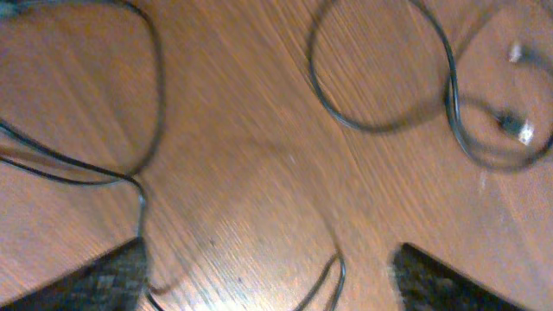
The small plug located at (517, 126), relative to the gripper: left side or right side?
right
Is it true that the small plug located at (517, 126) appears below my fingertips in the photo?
no
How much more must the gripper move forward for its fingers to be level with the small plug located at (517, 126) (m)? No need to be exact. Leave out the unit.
0.16
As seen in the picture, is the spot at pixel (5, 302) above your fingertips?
no
